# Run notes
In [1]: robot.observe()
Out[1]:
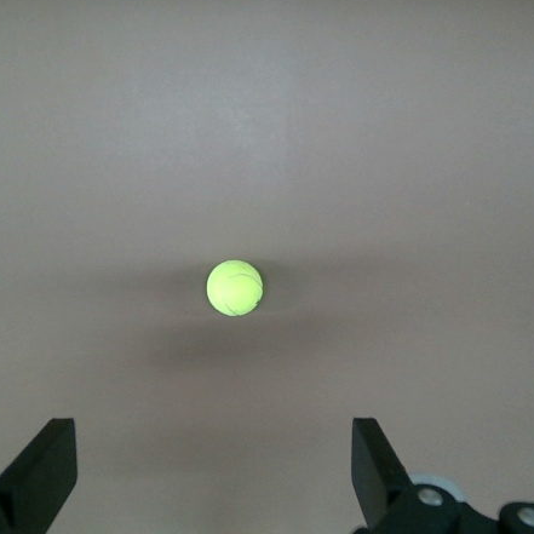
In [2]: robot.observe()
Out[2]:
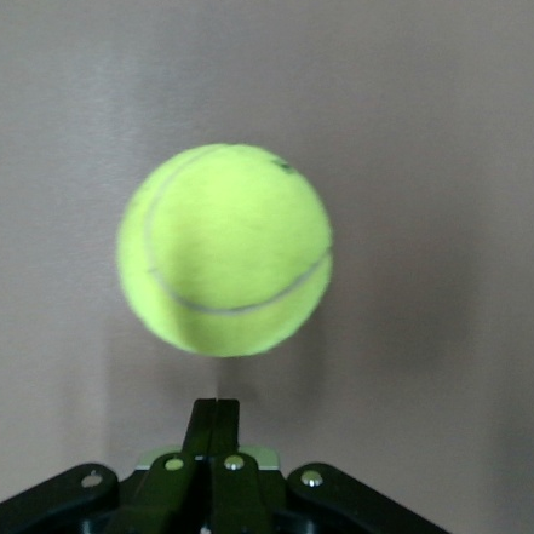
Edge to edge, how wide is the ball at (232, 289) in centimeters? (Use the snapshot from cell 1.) 6.6 cm
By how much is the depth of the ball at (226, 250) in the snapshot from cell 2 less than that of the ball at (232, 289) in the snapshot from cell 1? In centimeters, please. 41.2 cm
